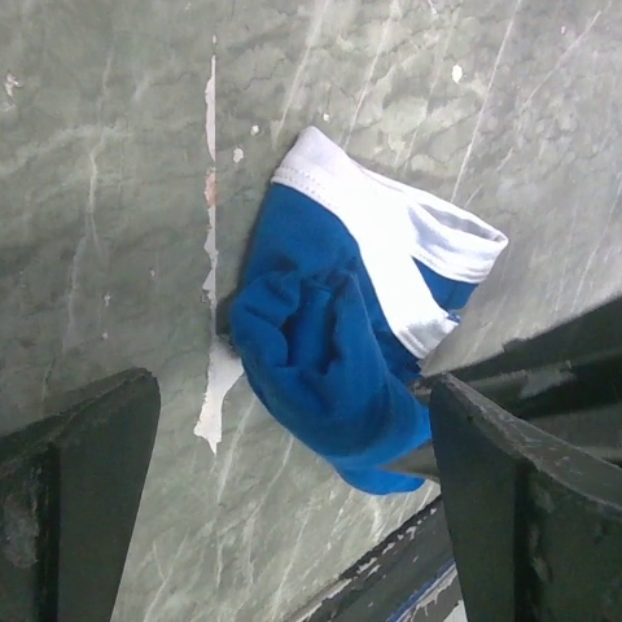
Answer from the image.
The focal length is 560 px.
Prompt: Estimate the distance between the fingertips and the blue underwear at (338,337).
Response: 2.0 cm.

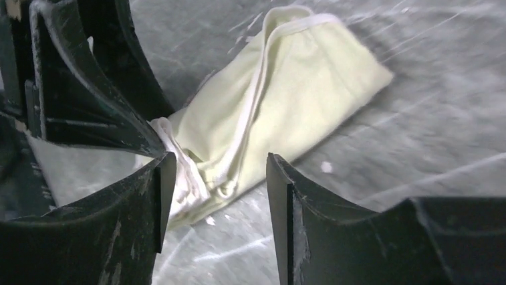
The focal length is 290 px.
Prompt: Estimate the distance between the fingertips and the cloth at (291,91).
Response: 7.3 cm.

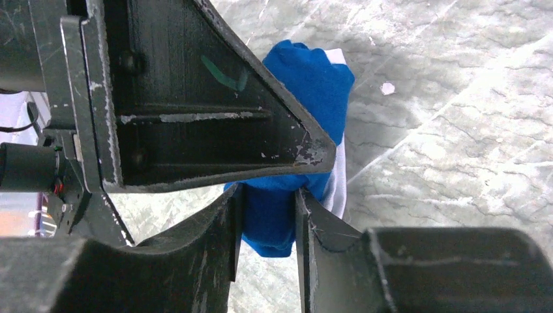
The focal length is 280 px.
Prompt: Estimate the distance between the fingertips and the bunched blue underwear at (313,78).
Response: 6.1 cm.

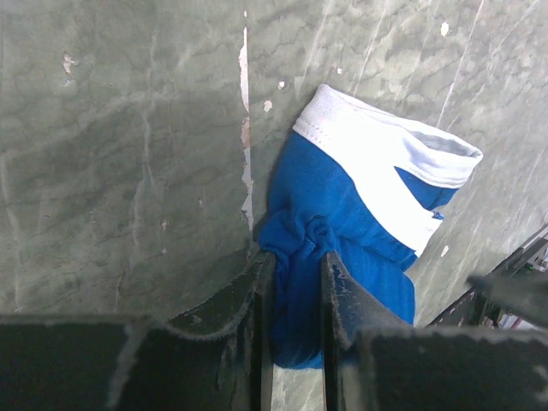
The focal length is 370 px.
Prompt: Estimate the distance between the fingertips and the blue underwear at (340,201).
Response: 2.7 cm.

